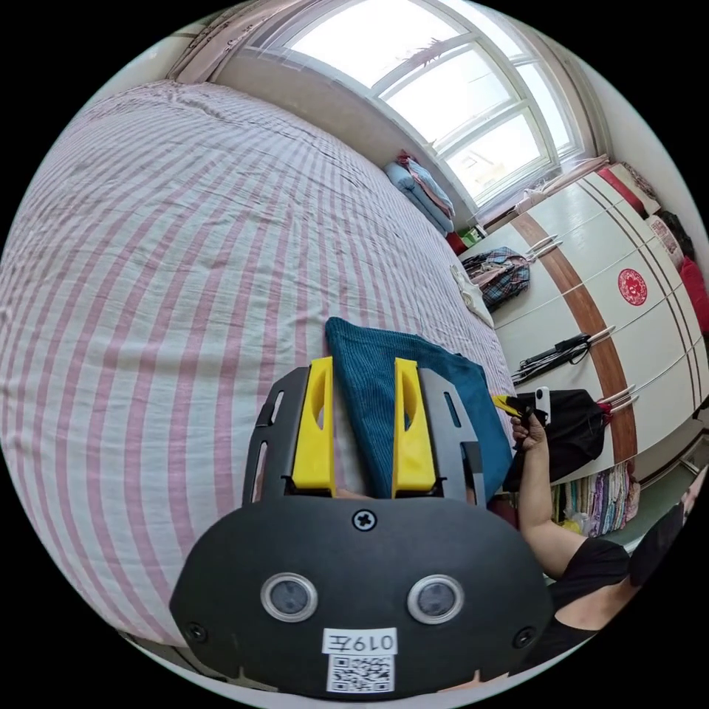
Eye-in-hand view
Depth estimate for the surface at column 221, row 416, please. around 204 mm
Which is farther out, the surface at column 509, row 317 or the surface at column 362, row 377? the surface at column 509, row 317
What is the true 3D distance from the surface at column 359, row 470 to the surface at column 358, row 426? around 71 mm
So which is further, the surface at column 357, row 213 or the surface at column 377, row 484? the surface at column 357, row 213
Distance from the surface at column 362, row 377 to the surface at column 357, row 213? around 677 mm
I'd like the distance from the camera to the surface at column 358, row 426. around 293 mm
